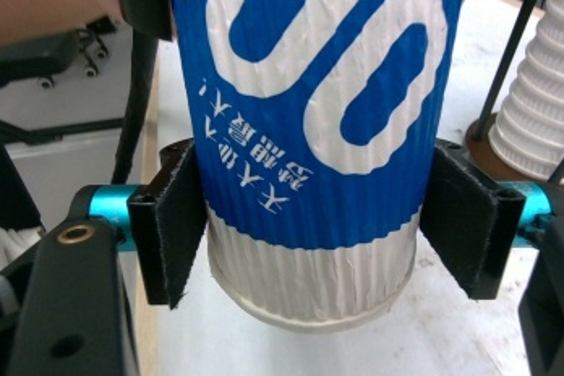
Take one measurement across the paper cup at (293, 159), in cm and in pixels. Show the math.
Physical span ≈ 5.6 cm
Edges: (198, 159), (430, 159)
Span in the image = 430 - 198 = 232 px
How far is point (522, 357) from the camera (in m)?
0.17
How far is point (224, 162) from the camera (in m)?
0.08
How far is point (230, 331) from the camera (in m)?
0.19
